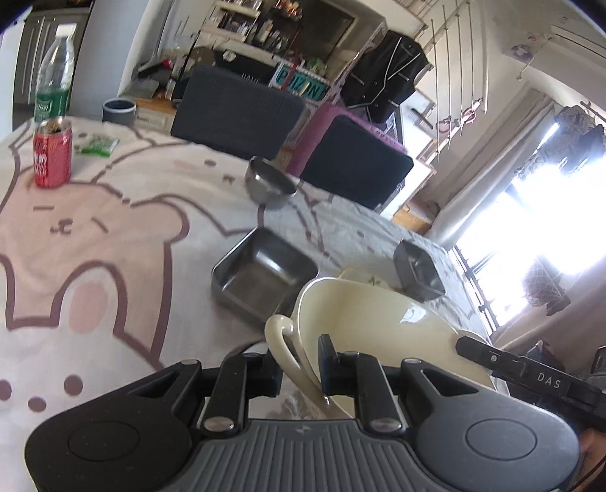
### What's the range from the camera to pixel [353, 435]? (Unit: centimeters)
5.6 cm

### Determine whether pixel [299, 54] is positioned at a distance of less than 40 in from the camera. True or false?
False

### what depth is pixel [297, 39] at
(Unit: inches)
63.0 in

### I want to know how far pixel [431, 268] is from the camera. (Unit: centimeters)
60.2 cm

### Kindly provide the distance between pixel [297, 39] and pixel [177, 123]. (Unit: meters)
1.634 m

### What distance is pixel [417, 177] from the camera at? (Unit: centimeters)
226.6 cm

